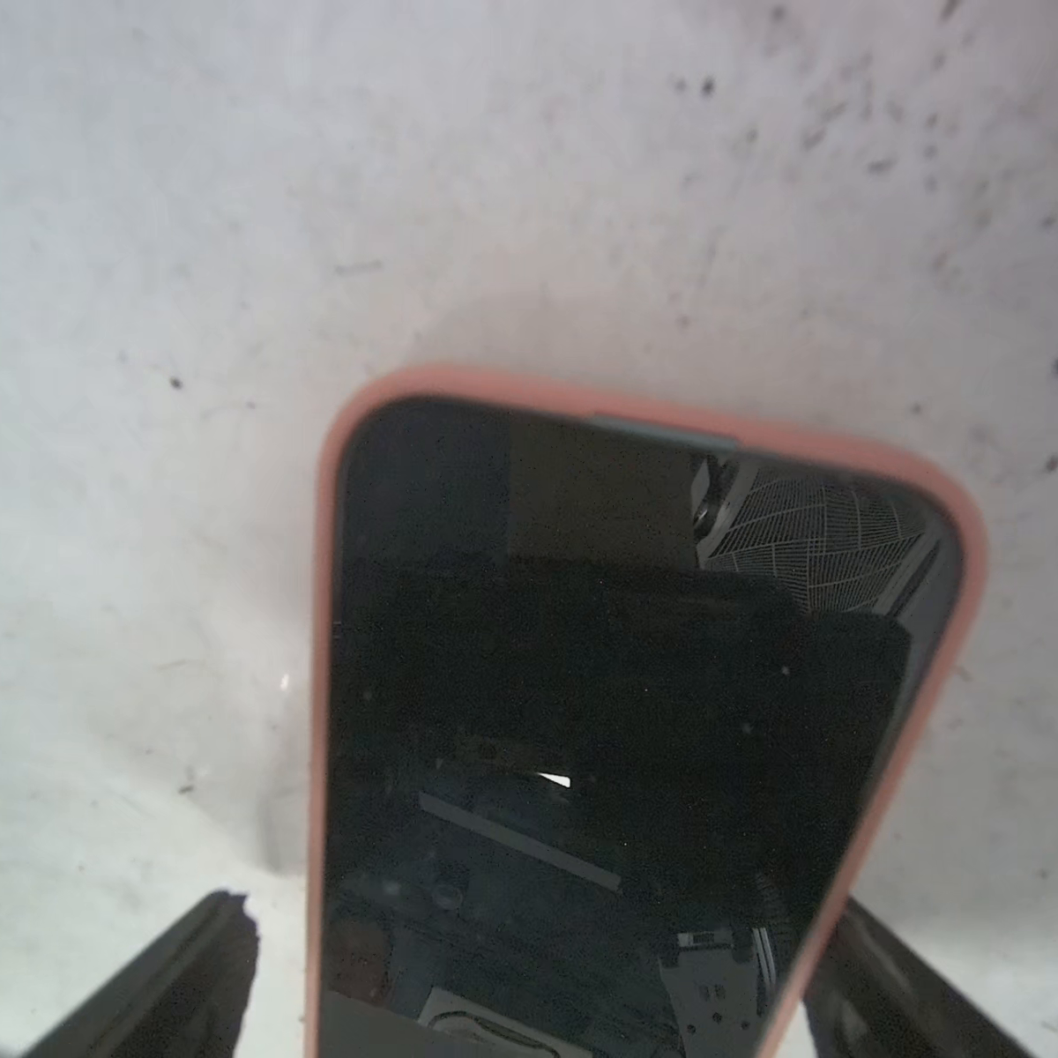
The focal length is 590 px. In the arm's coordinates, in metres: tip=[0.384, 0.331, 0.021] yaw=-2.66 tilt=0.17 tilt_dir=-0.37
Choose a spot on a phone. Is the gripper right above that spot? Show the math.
Phone: pixel (607, 689)
Where the gripper would land: (531, 889)
Error right in the picture ≈ 0.011 m
Error up in the picture ≈ 0.037 m
Picture right, in the arm's axes = (cos(yaw), sin(yaw)) = (cos(-2.66), sin(-2.66)) = (-0.886, -0.463)
Picture up, in the arm's axes = (-sin(yaw), cos(yaw)) = (0.463, -0.886)
Move = error right × picture right + error up × picture up = 0.011 × (-0.886, -0.463) + 0.037 × (0.463, -0.886) = (0.007, -0.038) m
Target = tip + move = (0.384, 0.331) + (0.007, -0.038) = (0.391, 0.293) m
Distance to move = √(0.007² + (-0.038)²) = 0.039 m
Lined up (within 0.02 m)? 0.039 ≥ 0.02, so no
